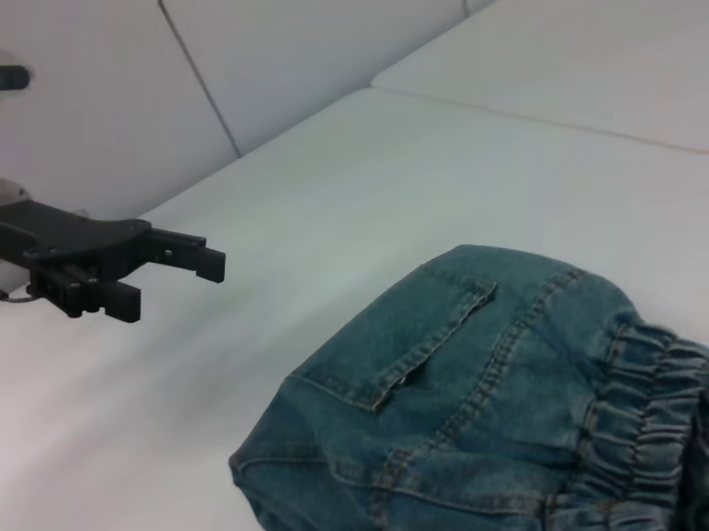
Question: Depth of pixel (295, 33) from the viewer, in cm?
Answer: 84.5 cm

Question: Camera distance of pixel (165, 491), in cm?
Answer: 42.4 cm

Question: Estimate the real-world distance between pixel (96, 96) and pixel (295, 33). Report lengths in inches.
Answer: 9.9 in

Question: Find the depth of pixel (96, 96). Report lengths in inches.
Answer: 29.8 in

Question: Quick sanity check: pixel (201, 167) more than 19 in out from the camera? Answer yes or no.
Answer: yes

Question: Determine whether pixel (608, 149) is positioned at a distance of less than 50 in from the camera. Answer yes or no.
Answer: yes

